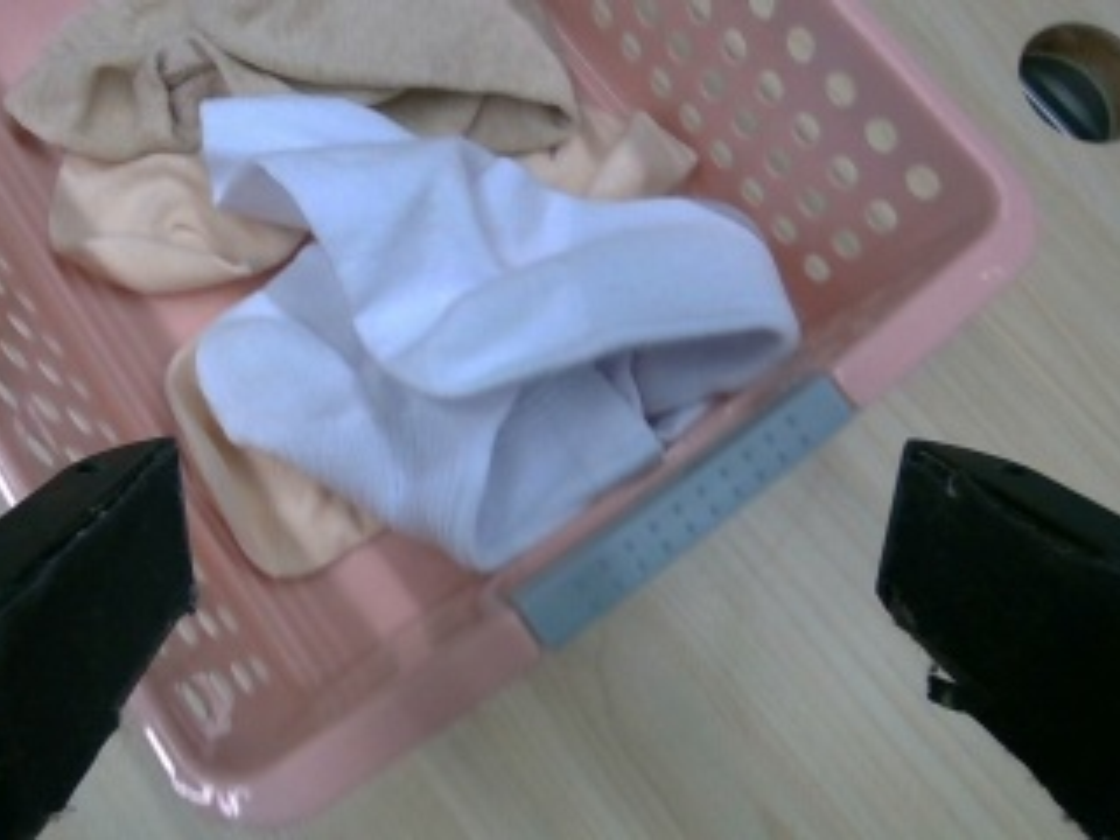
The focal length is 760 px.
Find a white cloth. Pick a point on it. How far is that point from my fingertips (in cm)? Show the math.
Where the fingertips would meet: at (528, 463), depth ~ 11.2 cm
White cloth: at (498, 320), depth ~ 18.4 cm
Ahead = object depth - fingertip depth = 18.4 - 11.2 = 7.2 cm
Right of the fingertips ~ -0.1 cm
Down from the fingertips ~ -3.0 cm
Straight-line distance = sqrt(ahead**2 + right**2 + down**2) = sqrt(7.2**2 + (-0.1)**2 + (-3.0)**2) = 7.8 cm
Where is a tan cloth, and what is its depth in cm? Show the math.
Pixel: (449, 61)
Opposite edges: (22, 80), (568, 80)
Span in pixels = 568 - 22 = 546 px
Physical span ~ 16.8 cm
Depth = focal length * physical span / span in pixels = 760 * 16.8 / 546 = 23.4 cm
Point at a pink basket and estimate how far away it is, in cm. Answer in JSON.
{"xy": [897, 243], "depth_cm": 19.4}
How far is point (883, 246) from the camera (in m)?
0.198
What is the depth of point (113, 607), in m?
0.074
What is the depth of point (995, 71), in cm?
27.1
